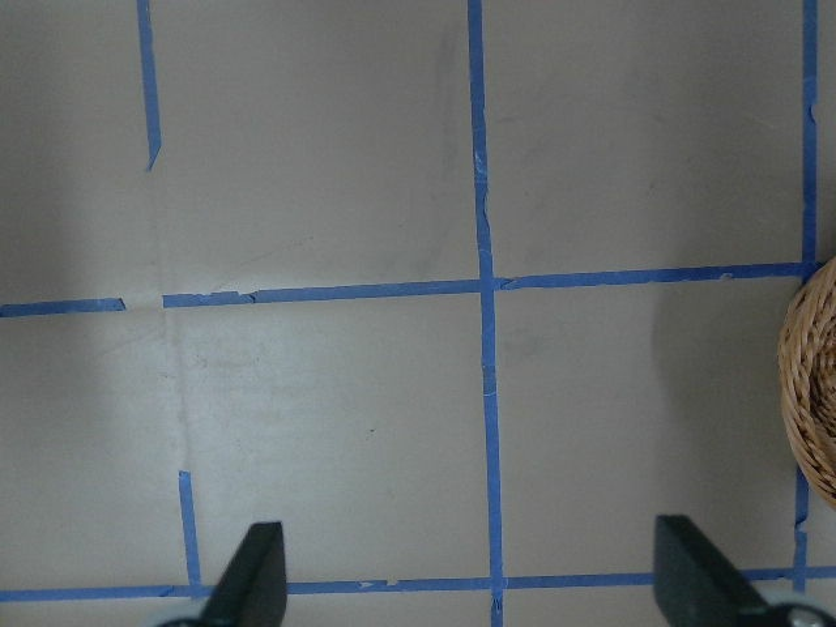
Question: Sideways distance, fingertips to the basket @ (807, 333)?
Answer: Right 9.0 in.

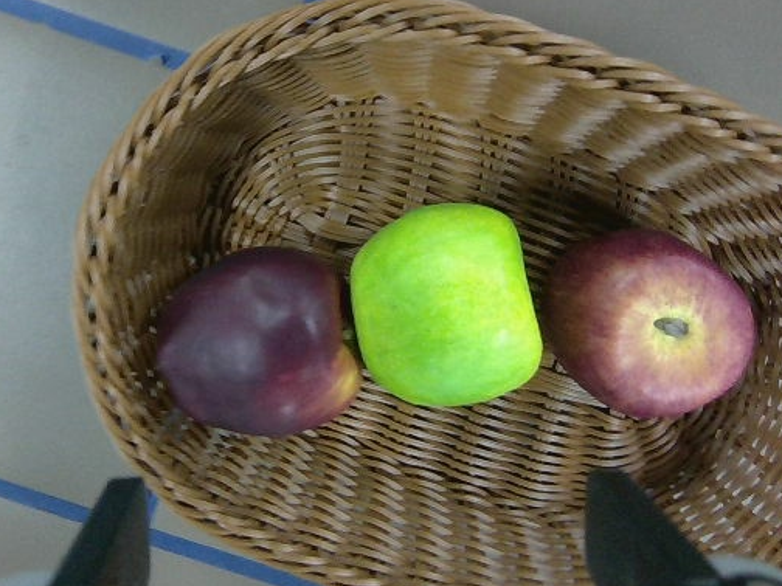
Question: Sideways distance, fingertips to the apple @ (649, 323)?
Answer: Right 4.6 in.

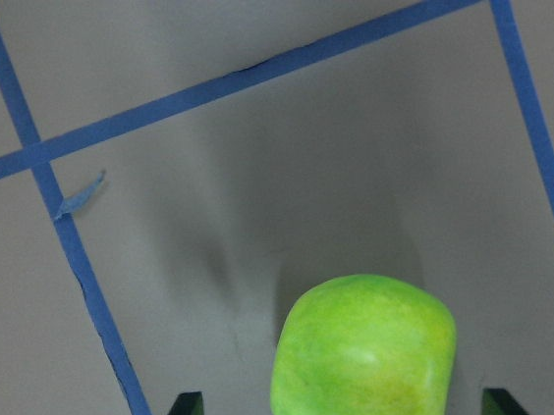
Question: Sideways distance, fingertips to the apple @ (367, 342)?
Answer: Right 0.5 in.

